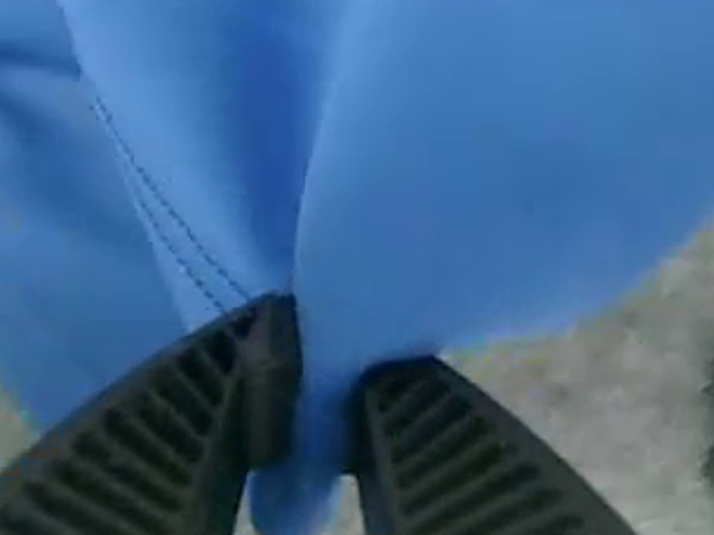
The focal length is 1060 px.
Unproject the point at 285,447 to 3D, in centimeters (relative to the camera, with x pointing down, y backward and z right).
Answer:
(2.1, -13.0, -0.9)

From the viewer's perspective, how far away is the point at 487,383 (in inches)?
10.66

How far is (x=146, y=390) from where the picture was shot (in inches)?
4.46

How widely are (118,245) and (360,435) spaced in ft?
0.386

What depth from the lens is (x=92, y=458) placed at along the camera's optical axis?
0.104 metres

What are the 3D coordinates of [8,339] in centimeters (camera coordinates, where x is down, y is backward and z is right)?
(1.5, -23.9, -7.7)

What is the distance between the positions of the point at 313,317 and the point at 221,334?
0.011 metres

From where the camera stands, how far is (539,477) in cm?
10.2

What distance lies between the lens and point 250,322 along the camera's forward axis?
131 mm

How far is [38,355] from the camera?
23.8cm

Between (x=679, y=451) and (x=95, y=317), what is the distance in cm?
15.6

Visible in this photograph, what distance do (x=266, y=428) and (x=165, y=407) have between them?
0.056ft

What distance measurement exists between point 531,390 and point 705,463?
5.4 cm

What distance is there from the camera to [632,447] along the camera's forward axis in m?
0.282

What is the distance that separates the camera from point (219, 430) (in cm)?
11.1

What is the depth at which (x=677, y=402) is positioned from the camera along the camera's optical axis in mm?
277

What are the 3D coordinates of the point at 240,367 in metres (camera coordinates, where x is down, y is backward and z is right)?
(0.011, -0.122, -0.013)
